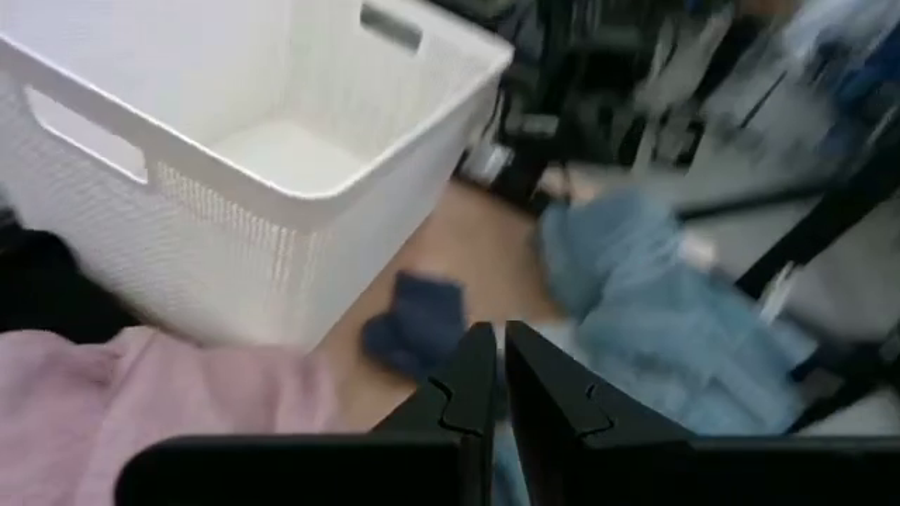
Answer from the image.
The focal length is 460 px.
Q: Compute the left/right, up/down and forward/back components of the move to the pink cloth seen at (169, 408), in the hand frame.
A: left by 163 millimeters; down by 103 millimeters; forward by 102 millimeters
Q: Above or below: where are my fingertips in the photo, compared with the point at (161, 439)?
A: above
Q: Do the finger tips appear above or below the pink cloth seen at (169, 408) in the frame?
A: above
